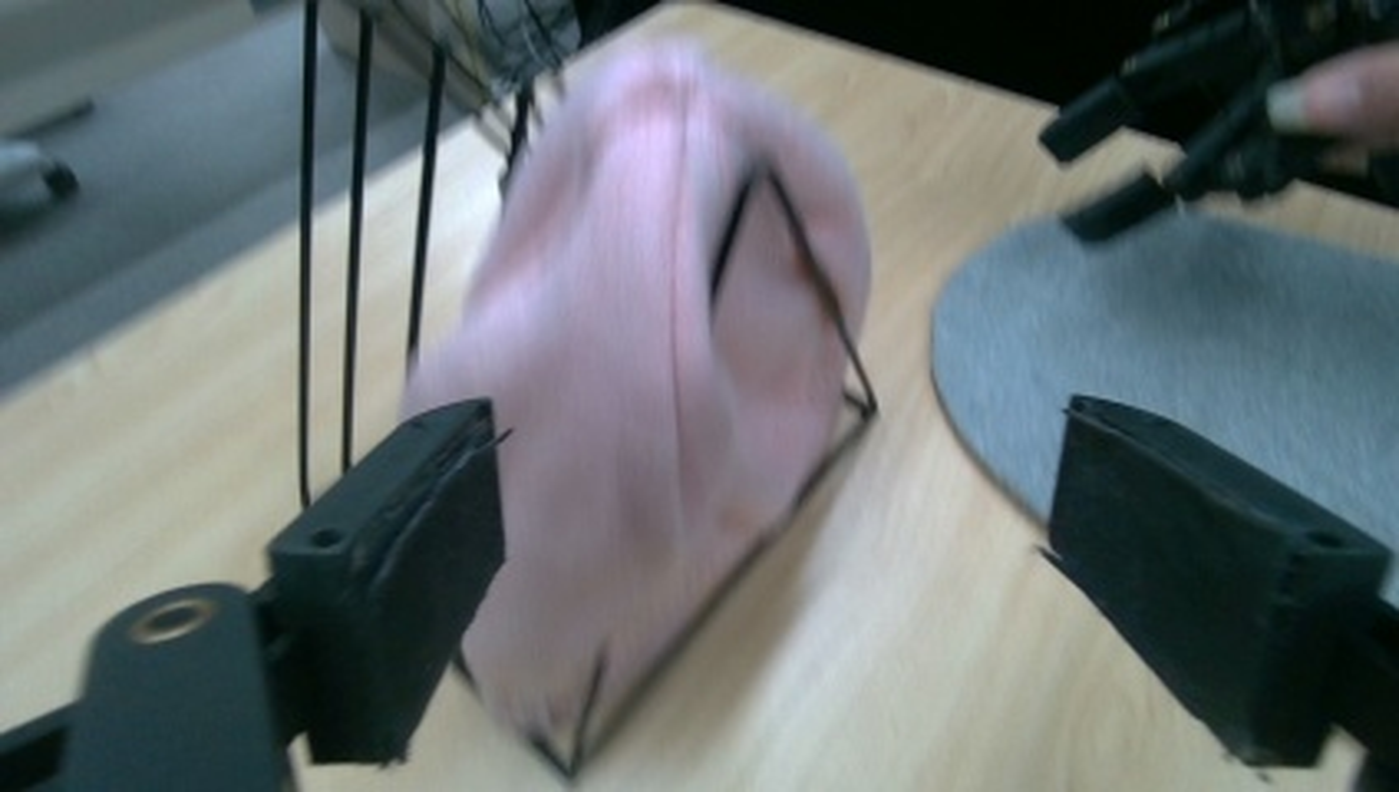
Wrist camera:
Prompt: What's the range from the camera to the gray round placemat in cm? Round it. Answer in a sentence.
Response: It's about 33 centimetres away.

